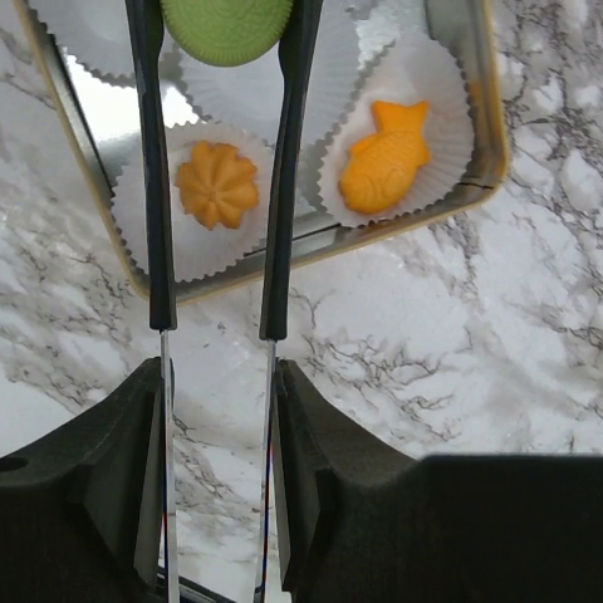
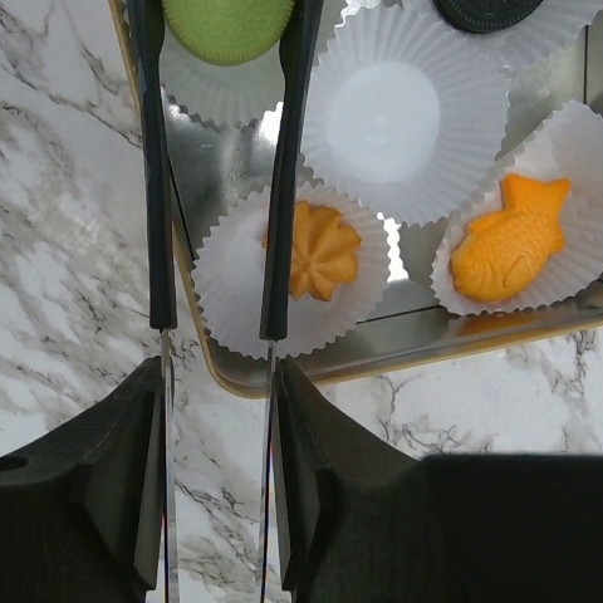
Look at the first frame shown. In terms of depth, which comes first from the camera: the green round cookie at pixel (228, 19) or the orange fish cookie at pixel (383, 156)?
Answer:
The green round cookie.
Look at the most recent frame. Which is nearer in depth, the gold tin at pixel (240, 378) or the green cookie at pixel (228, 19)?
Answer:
The green cookie.
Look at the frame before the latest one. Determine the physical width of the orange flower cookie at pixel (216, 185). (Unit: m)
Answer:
Roughly 0.039 m.
